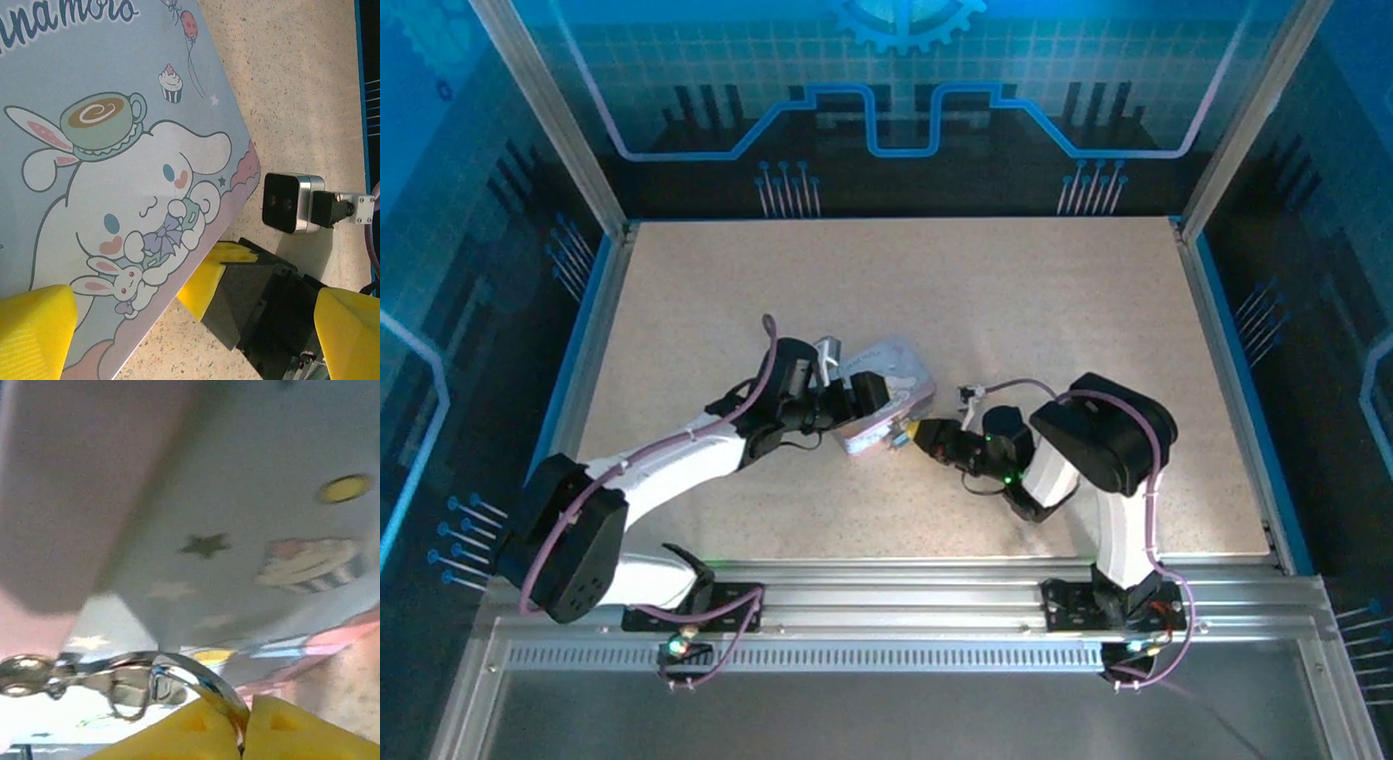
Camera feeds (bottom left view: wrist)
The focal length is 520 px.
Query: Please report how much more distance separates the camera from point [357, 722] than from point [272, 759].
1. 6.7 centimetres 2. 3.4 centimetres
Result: 2
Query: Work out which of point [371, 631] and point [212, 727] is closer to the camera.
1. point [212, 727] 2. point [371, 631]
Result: 1
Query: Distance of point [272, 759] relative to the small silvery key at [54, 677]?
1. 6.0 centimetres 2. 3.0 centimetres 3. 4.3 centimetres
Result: 1
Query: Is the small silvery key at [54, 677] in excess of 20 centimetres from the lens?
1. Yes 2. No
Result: 2
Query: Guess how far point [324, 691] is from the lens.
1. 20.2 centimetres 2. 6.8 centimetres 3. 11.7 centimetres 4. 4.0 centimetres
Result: 3
